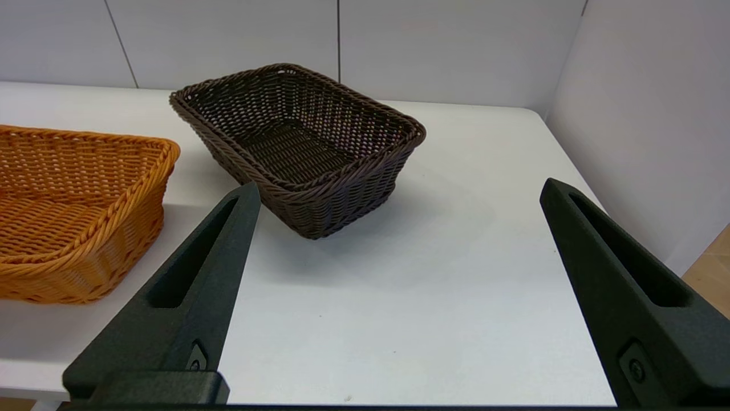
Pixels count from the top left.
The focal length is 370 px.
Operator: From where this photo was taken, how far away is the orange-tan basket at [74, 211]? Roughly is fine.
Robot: approximately 45cm
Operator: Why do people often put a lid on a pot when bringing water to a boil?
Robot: The lid traps heat and steam, so the water boils sooner.
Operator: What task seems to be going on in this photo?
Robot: A gripper with open jaws seems to be positioned over a table, perhaps to handle the baskets or put something in them.
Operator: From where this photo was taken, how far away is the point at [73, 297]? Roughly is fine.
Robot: approximately 35cm
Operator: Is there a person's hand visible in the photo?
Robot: No, there is no hand visible in the photo.
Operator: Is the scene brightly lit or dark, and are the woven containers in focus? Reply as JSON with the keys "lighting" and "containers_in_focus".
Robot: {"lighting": "bright", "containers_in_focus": true}
